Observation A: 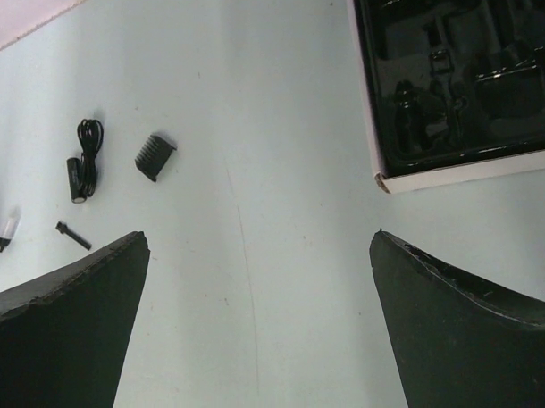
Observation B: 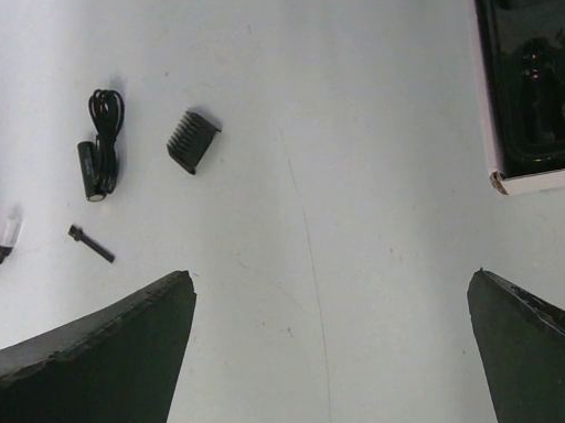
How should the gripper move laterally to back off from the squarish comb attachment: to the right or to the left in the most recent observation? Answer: Right
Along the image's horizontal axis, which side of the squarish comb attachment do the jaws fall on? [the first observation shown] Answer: Right
